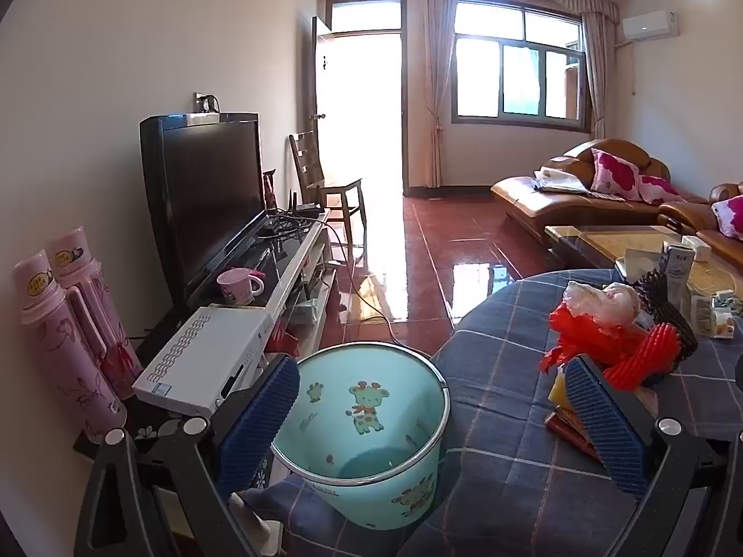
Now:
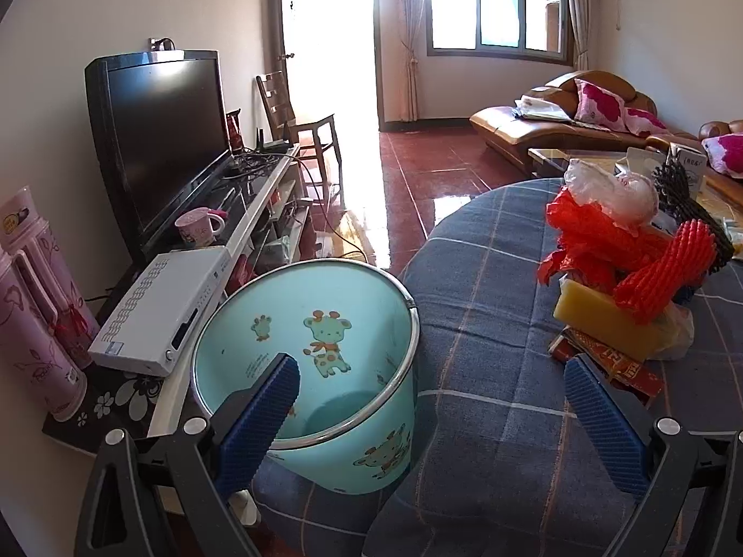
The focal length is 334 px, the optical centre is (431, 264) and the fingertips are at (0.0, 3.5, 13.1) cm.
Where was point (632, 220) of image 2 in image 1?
[614, 326]
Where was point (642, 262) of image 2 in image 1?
[619, 358]
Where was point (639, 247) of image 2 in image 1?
[619, 346]
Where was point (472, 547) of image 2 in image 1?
out of view
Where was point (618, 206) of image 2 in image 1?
[603, 317]
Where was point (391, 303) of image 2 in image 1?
[426, 381]
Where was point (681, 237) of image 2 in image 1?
[649, 339]
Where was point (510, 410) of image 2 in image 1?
[513, 463]
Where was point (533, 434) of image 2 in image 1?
[528, 479]
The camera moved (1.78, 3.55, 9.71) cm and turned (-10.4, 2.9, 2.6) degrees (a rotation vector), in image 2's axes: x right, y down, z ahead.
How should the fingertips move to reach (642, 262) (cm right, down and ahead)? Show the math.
In image 1: (619, 358)
Lens distortion: too large to triangulate
Depth by eye: about 23.2 cm
Right of the camera: about 17.2 cm
Down from the camera: about -0.2 cm
From the fingertips = (right, down, depth) - fingertips = (17.2, -0.2, 23.2) - (0.0, 3.5, 13.1) = (17.2, -3.7, 10.1) cm
Would closing now pinch that exact spot? no
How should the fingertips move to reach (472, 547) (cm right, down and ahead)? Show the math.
In image 1: out of view, so can't triangulate
Depth by eye: about 18.1 cm
Right of the camera: about 3.1 cm
Down from the camera: about 21.2 cm
From the fingertips = (right, down, depth) - fingertips = (3.1, 21.2, 18.1) - (0.0, 3.5, 13.1) = (3.1, 17.7, 5.0) cm
Would closing now pinch that exact spot? no
